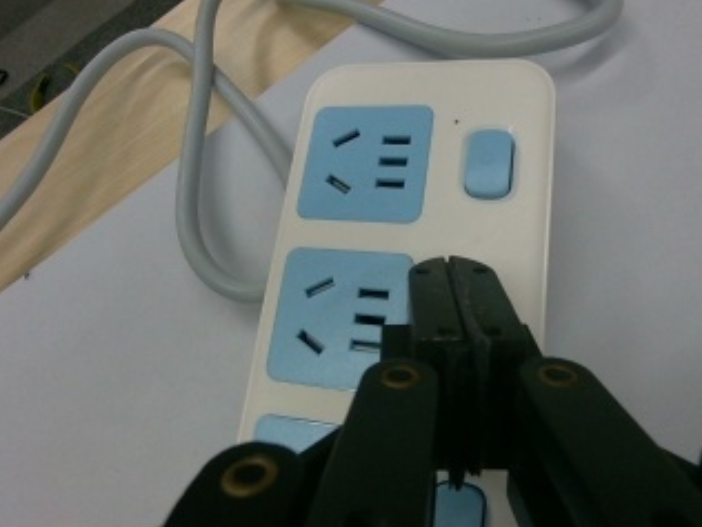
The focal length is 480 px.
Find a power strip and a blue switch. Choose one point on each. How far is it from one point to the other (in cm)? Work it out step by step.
Power strip: pixel (514, 232), depth ≈ 11.6 cm
Blue switch: pixel (487, 163), depth ≈ 12.1 cm
Gap across the image ≈ 1.9 cm
Depth gap = 12.1 − 11.6 = 0.5 cm
Distance = √(gap across the image² + depth gap²) = √(1.9² + 0.5²) = 2.0 cm
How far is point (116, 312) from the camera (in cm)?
16.8
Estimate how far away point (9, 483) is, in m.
0.158
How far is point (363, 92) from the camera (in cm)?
13.7
